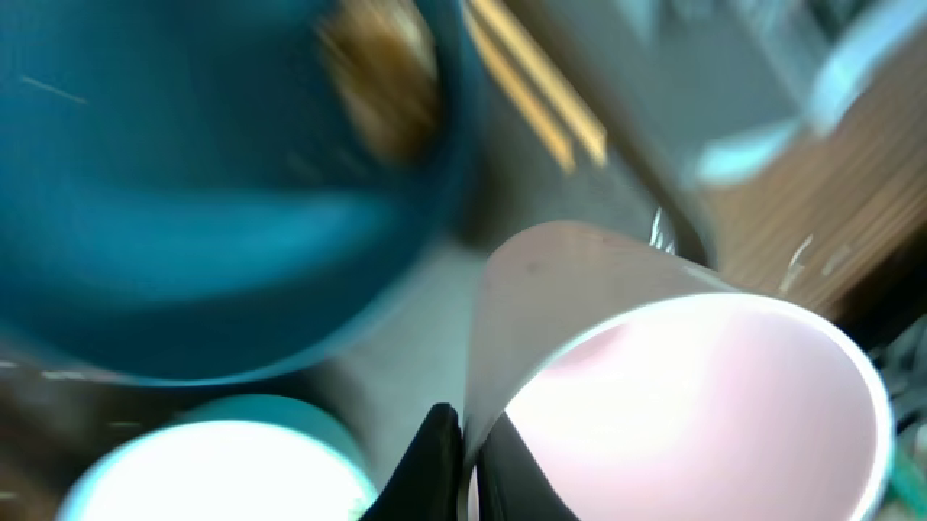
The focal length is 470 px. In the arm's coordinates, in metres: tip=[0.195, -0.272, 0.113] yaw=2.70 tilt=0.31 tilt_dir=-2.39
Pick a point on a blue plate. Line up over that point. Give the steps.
Blue plate: pixel (210, 226)
Going straight down, the gripper lands at: (433, 288)
Error right in the picture ≈ -0.095 m
Error up in the picture ≈ 0.028 m
Picture right, in the arm's axes = (cos(yaw), sin(yaw)) = (cos(2.70), sin(2.70)) = (-0.904, 0.427)
Picture up, in the arm's axes = (-sin(yaw), cos(yaw)) = (-0.427, -0.904)
Move = error right × picture right + error up × picture up = -0.095 × (-0.904, 0.427) + 0.028 × (-0.427, -0.904) = (0.074, -0.066) m
Target = tip + move = (0.195, -0.272) + (0.074, -0.066) = (0.269, -0.338) m
Distance to move = √(0.074² + (-0.066)²) = 0.099 m
Lined up to begin with (within 0.02 m)? 0.099 ≥ 0.02, so no
